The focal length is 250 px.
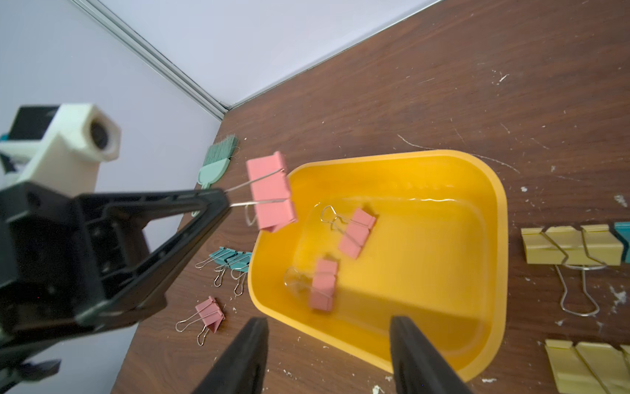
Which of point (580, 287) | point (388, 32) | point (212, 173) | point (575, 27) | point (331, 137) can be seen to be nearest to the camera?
point (580, 287)

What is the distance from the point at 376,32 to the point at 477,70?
23.0 cm

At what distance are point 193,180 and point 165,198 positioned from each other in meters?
0.600

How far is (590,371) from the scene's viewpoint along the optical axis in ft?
0.508

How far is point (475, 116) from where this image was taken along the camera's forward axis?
0.288 metres

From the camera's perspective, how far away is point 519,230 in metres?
0.217

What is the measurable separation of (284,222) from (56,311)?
0.124 m

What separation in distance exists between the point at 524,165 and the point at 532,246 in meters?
0.086

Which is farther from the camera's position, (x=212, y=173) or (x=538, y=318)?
(x=212, y=173)

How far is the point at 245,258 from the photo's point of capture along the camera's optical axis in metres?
0.392

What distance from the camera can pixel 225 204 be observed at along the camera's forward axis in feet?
0.564

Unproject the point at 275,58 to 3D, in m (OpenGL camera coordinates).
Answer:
(-0.092, 0.304, -0.577)

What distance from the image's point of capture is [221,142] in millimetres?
677

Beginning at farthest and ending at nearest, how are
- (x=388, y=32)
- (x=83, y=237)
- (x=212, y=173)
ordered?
(x=212, y=173)
(x=388, y=32)
(x=83, y=237)

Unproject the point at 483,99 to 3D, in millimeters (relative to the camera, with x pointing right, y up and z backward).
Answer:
(201, 109, -291)

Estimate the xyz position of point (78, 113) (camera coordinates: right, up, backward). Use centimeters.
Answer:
(-16.4, 5.4, -17.1)

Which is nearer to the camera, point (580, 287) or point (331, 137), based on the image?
point (580, 287)

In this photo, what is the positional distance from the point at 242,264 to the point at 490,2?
514 millimetres

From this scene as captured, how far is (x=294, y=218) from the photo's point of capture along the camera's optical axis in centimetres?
18.4

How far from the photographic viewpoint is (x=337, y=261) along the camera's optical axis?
0.998 ft

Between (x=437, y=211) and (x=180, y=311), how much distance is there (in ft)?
1.504

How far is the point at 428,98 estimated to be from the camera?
13.35 inches

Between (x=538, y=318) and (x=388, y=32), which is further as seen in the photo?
(x=388, y=32)
